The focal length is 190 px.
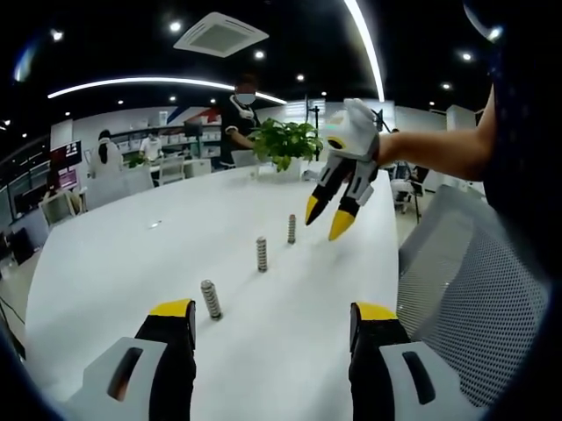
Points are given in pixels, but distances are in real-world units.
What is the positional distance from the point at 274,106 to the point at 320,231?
5671 mm

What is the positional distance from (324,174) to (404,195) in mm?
3495

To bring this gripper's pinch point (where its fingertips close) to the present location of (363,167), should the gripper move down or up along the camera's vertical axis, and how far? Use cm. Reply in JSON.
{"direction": "up", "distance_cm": 13.3}

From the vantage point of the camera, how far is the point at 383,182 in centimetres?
100.3

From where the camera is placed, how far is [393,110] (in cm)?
362.9

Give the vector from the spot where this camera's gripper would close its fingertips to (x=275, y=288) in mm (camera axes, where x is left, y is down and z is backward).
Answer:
(8, 41, -136)

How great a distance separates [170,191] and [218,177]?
0.34 meters

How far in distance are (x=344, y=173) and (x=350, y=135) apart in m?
0.08

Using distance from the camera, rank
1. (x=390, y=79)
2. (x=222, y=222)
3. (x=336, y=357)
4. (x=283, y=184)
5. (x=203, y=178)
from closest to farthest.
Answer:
(x=336, y=357)
(x=222, y=222)
(x=283, y=184)
(x=203, y=178)
(x=390, y=79)

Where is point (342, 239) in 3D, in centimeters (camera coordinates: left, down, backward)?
(-13.8, 4.5, -38.4)

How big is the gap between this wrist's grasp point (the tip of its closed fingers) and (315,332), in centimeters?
10.4

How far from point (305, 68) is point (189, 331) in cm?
463.8

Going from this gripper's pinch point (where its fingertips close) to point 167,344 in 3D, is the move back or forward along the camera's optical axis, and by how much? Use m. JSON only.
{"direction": "back", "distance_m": 0.060}

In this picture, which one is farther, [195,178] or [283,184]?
[195,178]

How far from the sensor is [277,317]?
0.20 m

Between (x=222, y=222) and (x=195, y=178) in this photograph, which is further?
(x=195, y=178)

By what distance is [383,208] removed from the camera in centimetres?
57.0

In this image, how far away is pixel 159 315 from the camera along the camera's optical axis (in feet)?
0.24

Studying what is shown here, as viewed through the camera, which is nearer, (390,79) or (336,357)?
(336,357)

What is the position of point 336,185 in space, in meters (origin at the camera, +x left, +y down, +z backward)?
(-0.096, -0.053, -0.291)

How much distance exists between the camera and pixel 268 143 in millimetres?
827

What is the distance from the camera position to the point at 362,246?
0.35m

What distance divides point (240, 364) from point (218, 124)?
5.16 metres

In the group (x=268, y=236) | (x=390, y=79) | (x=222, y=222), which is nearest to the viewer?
(x=268, y=236)

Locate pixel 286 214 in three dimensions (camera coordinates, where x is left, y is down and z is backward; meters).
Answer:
(-0.024, -0.010, -0.518)

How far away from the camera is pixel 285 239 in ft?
1.27

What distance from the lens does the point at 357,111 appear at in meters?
0.20
